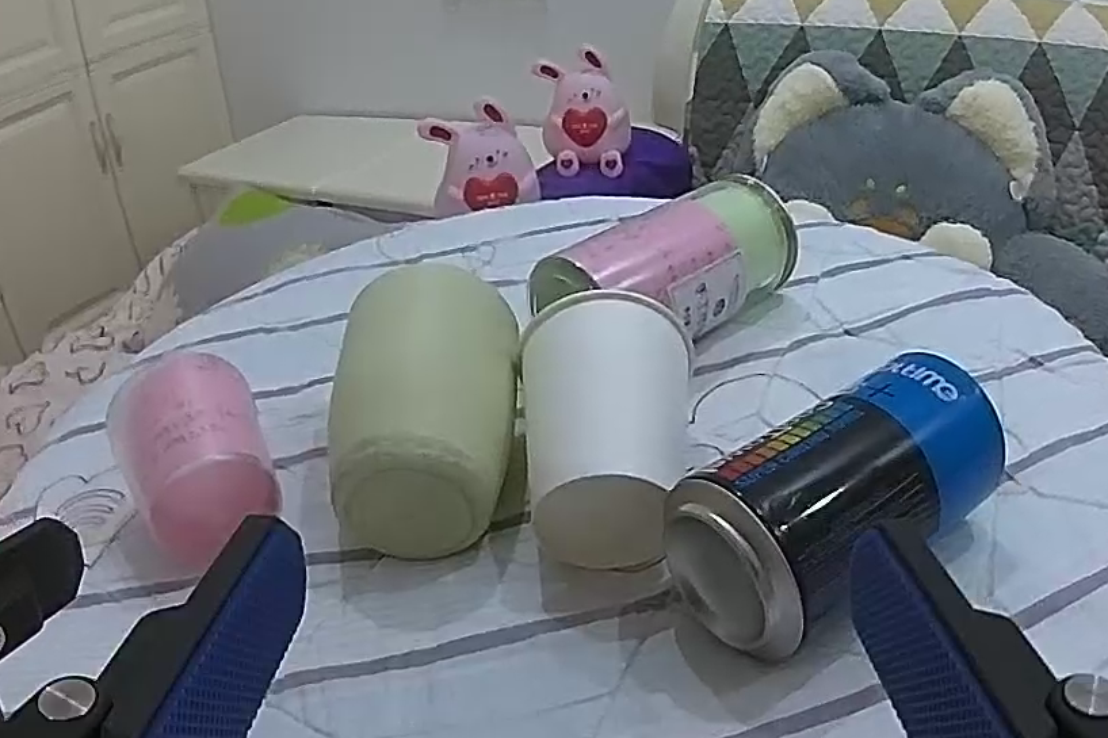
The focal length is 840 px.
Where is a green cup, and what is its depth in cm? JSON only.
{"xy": [420, 421], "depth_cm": 27.9}
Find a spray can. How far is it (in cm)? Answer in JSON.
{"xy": [840, 496], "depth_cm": 22.5}
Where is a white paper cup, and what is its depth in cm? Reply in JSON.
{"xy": [606, 428], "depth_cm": 27.6}
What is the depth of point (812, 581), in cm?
21.2
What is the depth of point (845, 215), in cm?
90.4
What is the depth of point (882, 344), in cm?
39.0
